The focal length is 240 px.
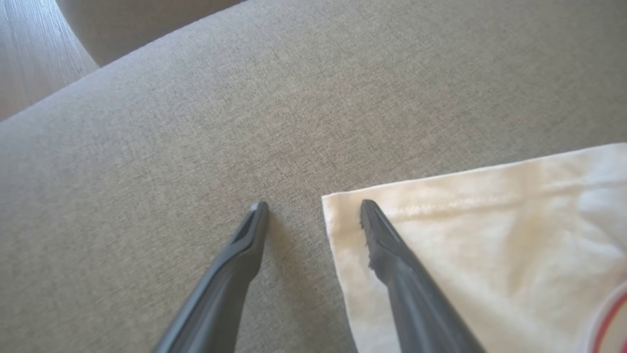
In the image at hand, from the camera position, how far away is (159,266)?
10.6cm

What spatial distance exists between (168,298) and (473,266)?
0.14m

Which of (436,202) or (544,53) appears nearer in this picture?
(436,202)

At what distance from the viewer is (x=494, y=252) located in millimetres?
106

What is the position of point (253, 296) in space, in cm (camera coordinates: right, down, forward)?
(-2.6, 4.8, 10.3)

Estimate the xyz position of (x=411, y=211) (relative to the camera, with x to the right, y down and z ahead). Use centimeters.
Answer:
(4.6, 1.2, 11.3)

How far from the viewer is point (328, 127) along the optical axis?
0.12 metres

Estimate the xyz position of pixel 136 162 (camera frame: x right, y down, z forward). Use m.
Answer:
(-0.088, -0.012, 0.117)

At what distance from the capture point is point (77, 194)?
11.2 cm

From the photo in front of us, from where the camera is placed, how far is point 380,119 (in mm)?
125

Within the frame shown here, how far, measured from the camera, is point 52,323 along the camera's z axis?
9.8cm

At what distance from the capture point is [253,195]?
11.5 centimetres

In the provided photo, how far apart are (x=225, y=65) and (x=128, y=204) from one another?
8.7cm

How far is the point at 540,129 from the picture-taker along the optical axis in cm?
12.4

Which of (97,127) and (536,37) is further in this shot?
(536,37)

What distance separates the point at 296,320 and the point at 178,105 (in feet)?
0.40

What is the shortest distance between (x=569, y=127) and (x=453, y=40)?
8.1 cm

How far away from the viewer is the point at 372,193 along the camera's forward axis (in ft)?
0.38

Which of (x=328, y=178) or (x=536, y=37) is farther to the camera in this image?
(x=536, y=37)

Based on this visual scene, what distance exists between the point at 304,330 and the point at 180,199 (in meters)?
0.08

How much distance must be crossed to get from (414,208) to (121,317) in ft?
0.46
